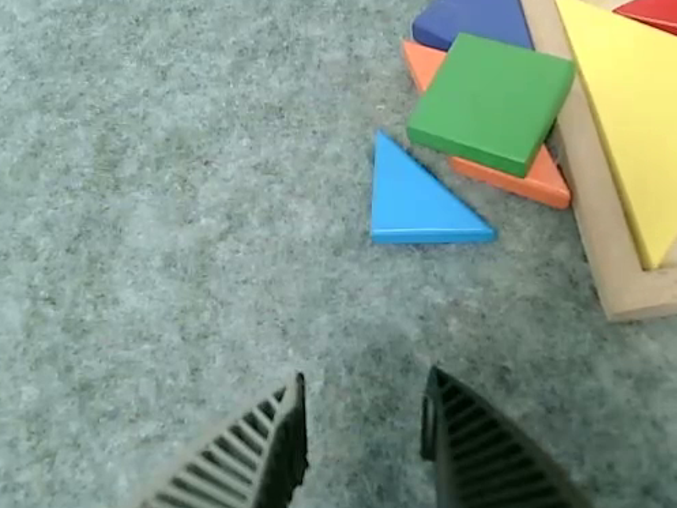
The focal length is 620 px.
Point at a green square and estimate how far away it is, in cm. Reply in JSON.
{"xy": [492, 96], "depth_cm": 16.3}
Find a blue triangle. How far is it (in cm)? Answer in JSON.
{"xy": [414, 199], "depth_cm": 16.3}
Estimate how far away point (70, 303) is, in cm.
16.7
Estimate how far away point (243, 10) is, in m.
0.189
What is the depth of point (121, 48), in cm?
19.3
